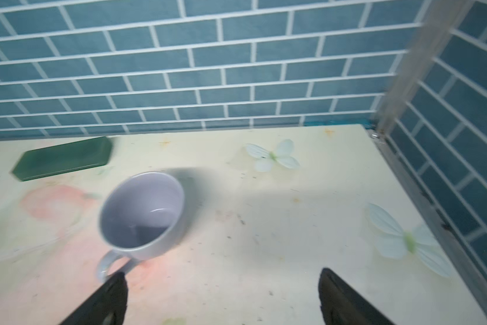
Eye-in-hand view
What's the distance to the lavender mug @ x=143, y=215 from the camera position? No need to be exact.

0.33 meters

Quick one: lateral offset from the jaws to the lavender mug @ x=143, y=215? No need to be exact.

0.12 meters to the left

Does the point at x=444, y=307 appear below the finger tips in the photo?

yes

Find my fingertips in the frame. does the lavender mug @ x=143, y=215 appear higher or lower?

higher

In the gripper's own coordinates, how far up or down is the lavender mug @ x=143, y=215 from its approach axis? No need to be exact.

0.13 meters down

